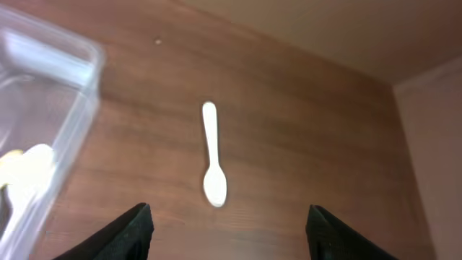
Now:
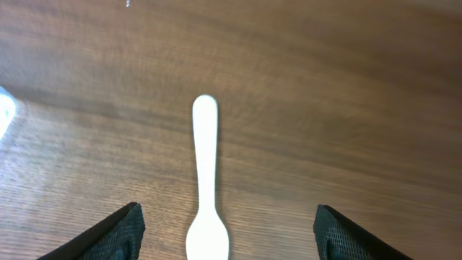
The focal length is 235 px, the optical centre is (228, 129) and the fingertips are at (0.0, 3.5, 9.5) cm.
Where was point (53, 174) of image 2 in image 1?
[122, 142]
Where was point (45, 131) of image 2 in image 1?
[114, 118]
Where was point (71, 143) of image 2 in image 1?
[130, 125]
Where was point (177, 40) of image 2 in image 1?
[189, 67]
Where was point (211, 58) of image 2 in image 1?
[210, 80]
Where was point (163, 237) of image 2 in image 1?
[189, 182]
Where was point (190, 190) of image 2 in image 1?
[203, 155]
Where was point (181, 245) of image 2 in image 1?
[200, 187]
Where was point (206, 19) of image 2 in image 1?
[206, 56]
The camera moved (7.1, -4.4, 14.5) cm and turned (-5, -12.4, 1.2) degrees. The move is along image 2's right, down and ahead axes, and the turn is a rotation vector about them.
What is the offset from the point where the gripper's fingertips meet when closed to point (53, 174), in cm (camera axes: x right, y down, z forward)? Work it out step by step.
Match in image 1: (122, 142)
Lens distortion: small
With the camera's turn undone = (122, 142) rotated by (5, 12.4, -1.2) degrees = (179, 123)
Disparity in x = 179 − 53 = 126 px
Pixels from centre = 179 − 228 = -49 px
Depth = (focal length × move right − pixels from centre × move ahead) ÷ disparity = (235 × 7.1 − (-49) × 14.5) ÷ 126 = (1668.5 − (-710.5)) ÷ 126 = 2379 ÷ 126 = 18.9 cm
Right of the camera ≈ -14.3 cm
Down from the camera ≈ 3.7 cm
Offset = (right, down, depth) − fingertips = (-14.3, 3.7, 18.9) − (0.0, 3.5, 9.5) = (-14.3, 0.2, 9.4) cm
Is that point where the fingertips would close? no
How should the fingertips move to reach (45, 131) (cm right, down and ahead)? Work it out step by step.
Match in image 1: (114, 118)
Lens distortion: small
With the camera's turn undone = (114, 118) rotated by (5, 12.4, -1.2) degrees = (171, 101)
Disparity in x = 171 − 45 = 126 px
Pixels from centre = 171 − 228 = -57 px
Depth = (focal length × move right − pixels from centre × move ahead) ÷ disparity = (235 × 7.1 − (-57) × 14.5) ÷ 126 = (1668.5 − (-826.5)) ÷ 126 = 2495 ÷ 126 = 19.8 cm
Right of the camera ≈ -15.7 cm
Down from the camera ≈ 0.2 cm
Offset = (right, down, depth) − fingertips = (-15.7, 0.2, 19.8) − (0.0, 3.5, 9.5) = (-15.7, -3.3, 10.3) cm
Is that point where the fingertips would close? no
